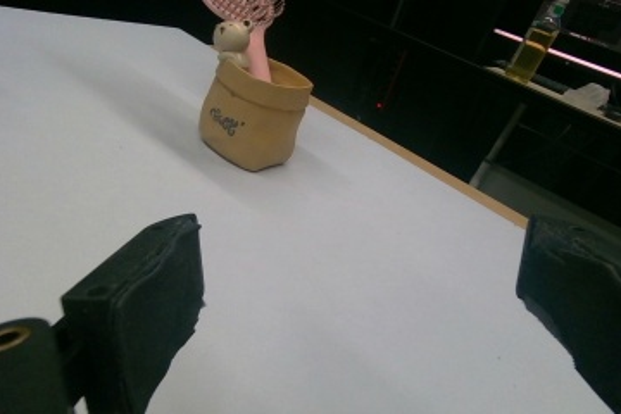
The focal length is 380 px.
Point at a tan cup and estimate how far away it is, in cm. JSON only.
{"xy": [252, 111], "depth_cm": 28.6}
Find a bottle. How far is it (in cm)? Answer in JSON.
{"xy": [544, 28], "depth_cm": 107.9}
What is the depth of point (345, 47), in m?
1.60
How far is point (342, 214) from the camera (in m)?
0.30
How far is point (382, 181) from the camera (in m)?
0.38
